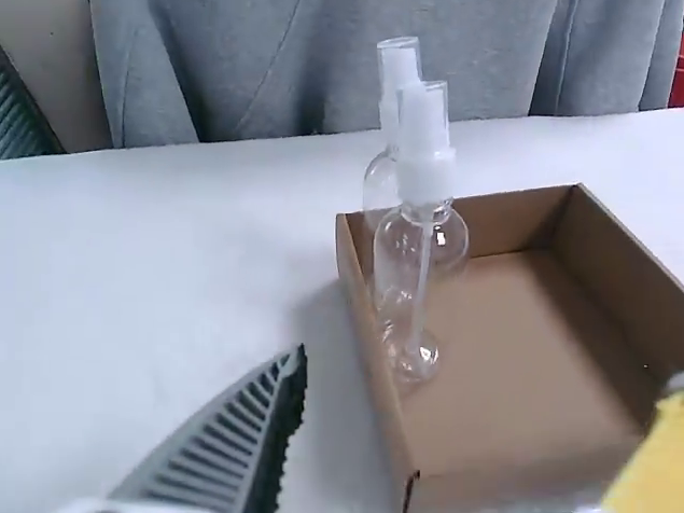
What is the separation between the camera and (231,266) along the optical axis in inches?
12.38

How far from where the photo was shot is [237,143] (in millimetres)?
425

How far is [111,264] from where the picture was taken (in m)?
0.318

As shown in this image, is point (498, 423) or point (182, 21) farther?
point (182, 21)

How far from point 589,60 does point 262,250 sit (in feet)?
1.152

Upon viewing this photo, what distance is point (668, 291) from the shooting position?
0.788 ft

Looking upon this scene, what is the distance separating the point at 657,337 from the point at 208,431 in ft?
0.808

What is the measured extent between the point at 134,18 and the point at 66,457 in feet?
1.021

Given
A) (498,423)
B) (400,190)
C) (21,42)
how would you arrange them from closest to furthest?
(400,190), (498,423), (21,42)

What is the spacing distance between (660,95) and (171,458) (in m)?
0.562

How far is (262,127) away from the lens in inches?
17.73

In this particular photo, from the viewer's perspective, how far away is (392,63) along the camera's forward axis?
0.203m

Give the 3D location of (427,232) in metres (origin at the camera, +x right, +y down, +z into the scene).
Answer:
(0.035, -0.010, 0.201)

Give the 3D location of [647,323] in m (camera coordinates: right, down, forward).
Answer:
(0.161, 0.036, 0.257)

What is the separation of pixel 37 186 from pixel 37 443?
0.229 m

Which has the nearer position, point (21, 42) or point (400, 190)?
point (400, 190)

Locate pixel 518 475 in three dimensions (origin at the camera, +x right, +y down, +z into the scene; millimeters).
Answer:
(69, 85, 189)

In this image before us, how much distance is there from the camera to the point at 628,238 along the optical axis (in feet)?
0.861

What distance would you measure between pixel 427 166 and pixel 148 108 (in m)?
0.314

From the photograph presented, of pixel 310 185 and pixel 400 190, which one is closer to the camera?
pixel 400 190

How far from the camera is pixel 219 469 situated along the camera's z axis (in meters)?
0.084

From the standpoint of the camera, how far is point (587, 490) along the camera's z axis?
0.689ft

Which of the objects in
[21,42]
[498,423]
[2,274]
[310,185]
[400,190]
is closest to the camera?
[400,190]
